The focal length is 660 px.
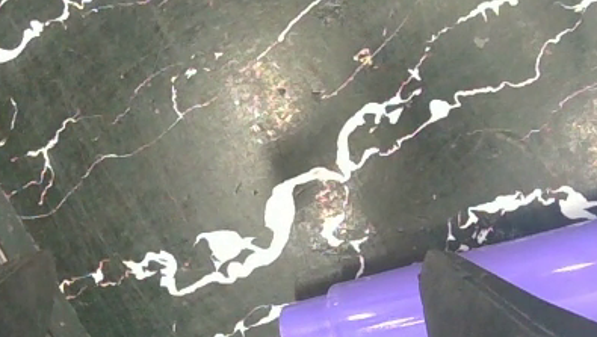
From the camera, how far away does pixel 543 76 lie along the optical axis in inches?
8.94

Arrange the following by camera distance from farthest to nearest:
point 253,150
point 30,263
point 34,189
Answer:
1. point 34,189
2. point 253,150
3. point 30,263

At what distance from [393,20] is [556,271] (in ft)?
0.324

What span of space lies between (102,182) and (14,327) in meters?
0.152

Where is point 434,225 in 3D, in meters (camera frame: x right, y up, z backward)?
(0.049, -0.021, -0.243)

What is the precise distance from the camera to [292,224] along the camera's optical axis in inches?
9.99

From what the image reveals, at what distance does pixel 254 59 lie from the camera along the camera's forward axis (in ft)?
0.805

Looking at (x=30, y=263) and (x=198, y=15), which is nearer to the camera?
(x=30, y=263)

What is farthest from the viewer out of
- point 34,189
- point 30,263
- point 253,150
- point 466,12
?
point 34,189

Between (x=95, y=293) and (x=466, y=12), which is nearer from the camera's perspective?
(x=466, y=12)

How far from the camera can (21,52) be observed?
264 millimetres

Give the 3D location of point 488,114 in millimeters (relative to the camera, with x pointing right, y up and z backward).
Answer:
(65, 19, -233)

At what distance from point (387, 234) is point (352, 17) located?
8.0cm

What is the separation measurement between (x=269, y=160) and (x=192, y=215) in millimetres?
40

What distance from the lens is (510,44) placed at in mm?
227

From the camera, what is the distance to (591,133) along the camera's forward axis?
0.227 m

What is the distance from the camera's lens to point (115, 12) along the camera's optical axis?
25.3 cm

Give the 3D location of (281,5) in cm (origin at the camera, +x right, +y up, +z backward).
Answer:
(-0.7, 5.9, -24.0)

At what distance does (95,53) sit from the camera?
0.258 metres

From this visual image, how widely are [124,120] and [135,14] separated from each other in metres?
0.042

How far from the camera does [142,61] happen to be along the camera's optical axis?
0.834 feet

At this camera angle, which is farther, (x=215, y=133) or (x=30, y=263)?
(x=215, y=133)

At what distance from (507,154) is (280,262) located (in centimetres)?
9.2
